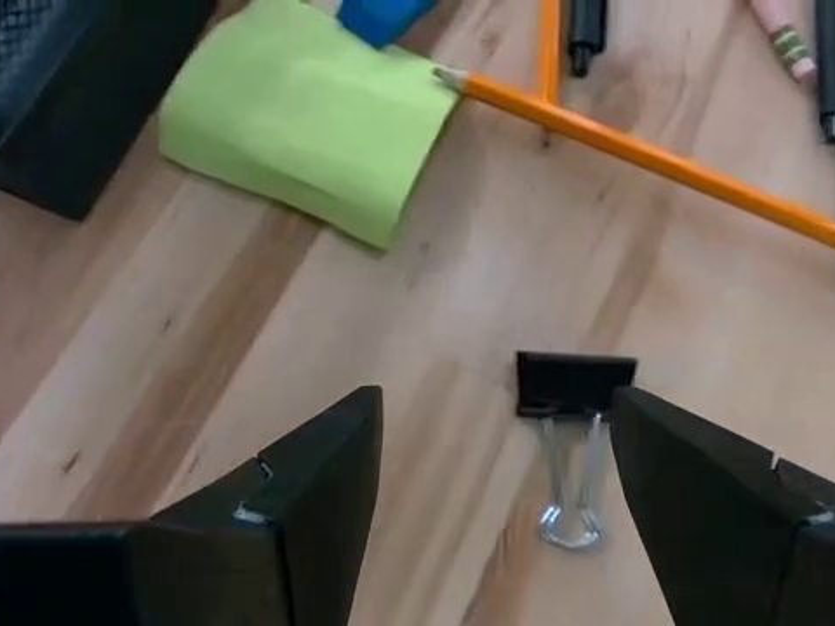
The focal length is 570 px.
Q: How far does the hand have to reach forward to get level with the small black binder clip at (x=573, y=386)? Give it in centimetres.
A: Around 5.4 centimetres forward.
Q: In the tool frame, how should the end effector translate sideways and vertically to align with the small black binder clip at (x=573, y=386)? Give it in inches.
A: Go 0.9 inches right and 0.8 inches down.
